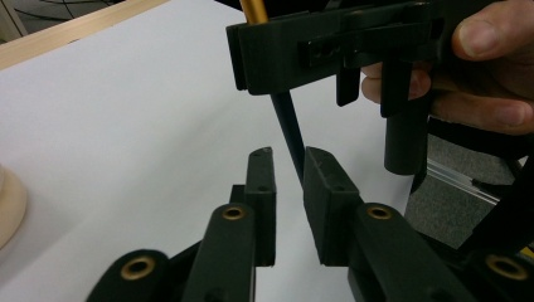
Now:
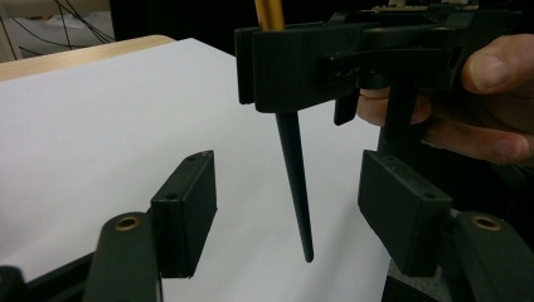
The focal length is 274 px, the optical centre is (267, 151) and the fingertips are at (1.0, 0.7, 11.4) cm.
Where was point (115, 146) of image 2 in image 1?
[133, 125]
